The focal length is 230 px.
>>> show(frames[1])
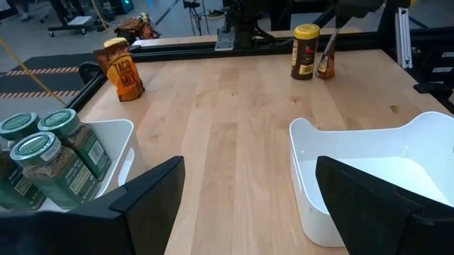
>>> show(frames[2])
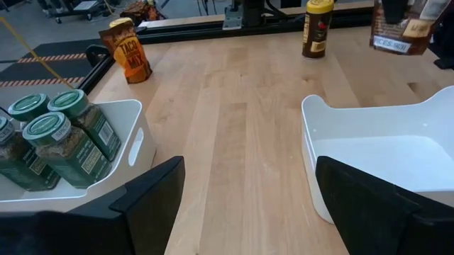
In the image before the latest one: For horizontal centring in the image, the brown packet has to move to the right.
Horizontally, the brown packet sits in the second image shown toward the left.
